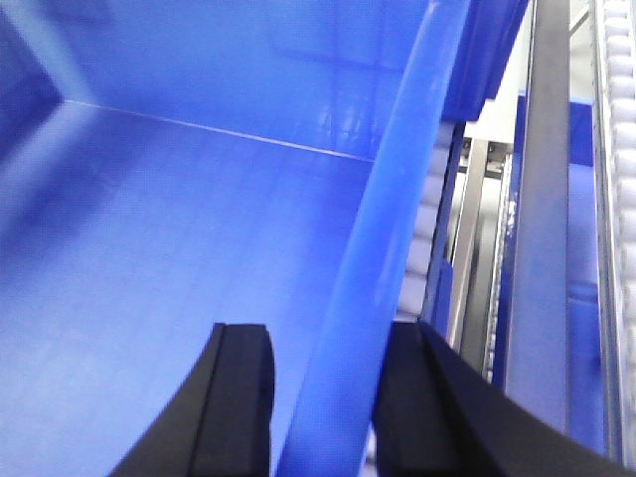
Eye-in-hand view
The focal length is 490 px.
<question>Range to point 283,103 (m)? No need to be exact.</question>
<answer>I'd estimate 0.32 m.</answer>
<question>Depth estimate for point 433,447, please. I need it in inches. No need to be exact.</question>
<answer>About 3 in from the camera.</answer>
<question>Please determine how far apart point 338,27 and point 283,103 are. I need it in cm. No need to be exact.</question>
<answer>Best guess: 6 cm.</answer>
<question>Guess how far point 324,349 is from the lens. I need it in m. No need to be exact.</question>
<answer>About 0.11 m.</answer>
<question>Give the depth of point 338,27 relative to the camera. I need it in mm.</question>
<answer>Somewhere near 278 mm.</answer>
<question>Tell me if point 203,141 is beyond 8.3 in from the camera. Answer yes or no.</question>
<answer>yes</answer>
